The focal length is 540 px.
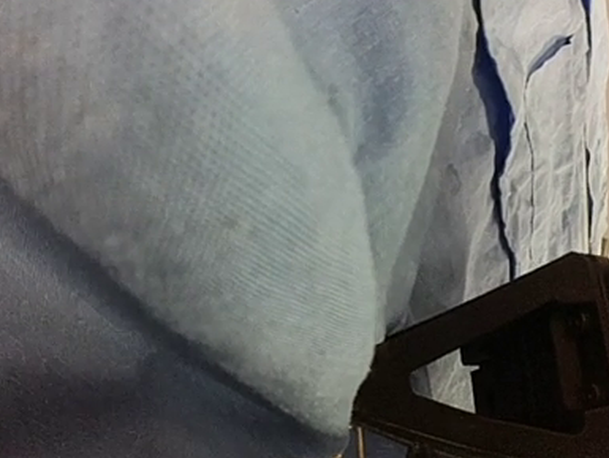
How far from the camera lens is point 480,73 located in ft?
0.631

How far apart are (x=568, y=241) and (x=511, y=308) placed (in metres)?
0.289

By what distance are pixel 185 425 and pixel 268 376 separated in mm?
17

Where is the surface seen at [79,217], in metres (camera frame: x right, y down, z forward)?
(-0.029, -0.001, 0.066)

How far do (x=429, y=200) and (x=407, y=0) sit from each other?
64mm

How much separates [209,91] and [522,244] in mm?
240

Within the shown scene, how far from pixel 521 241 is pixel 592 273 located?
0.467ft

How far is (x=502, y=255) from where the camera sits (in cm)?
24.4

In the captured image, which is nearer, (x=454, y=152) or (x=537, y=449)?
(x=537, y=449)

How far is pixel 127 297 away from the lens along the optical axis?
74 millimetres

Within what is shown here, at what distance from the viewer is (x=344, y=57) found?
0.360 feet

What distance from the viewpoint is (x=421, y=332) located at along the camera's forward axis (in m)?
0.123

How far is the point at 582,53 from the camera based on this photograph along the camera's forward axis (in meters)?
0.356

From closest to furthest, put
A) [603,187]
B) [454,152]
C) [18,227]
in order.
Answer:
[18,227] < [454,152] < [603,187]

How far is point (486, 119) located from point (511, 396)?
0.361 ft

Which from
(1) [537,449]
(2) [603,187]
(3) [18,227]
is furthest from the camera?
(2) [603,187]

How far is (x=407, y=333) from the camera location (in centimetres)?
12.3

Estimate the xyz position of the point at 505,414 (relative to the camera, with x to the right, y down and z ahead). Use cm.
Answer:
(5.9, 5.6, 14.6)

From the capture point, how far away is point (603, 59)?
511mm

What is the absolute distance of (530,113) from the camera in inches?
10.29

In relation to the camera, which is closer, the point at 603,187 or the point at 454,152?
the point at 454,152

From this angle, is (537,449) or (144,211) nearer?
(144,211)

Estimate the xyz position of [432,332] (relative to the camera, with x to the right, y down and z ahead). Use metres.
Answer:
(0.030, 0.025, 0.124)
